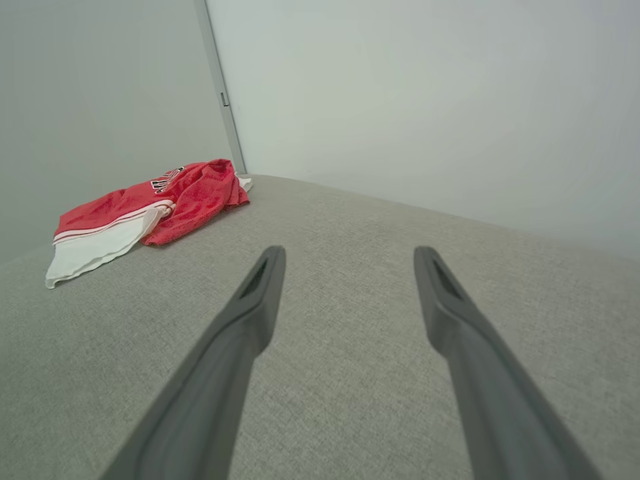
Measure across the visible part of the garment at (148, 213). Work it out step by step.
True span ~ 24.6 cm
Opposite edges: (55, 250), (239, 178)
Apparent span = sqrt((239 - 55)**2 + (250 - 178)**2) = 198 px
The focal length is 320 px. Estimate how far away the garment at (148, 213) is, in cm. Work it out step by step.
Depth = focal length * true span / apparent span = 320 * 24.6 / 198 = 39.8 cm
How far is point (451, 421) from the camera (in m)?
0.175
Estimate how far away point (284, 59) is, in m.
0.715
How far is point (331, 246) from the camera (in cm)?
34.3
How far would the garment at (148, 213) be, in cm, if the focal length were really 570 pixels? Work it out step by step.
Depth = focal length * true span / apparent span = 570 * 24.6 / 198 = 70.8 cm
